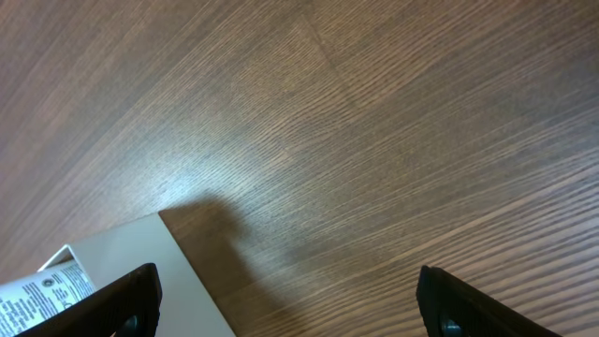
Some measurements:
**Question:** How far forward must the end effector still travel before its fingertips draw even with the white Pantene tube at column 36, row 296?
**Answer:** approx. 10.1 cm

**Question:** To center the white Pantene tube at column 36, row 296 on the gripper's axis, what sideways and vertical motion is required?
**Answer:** 20.7 cm left / 12.1 cm down

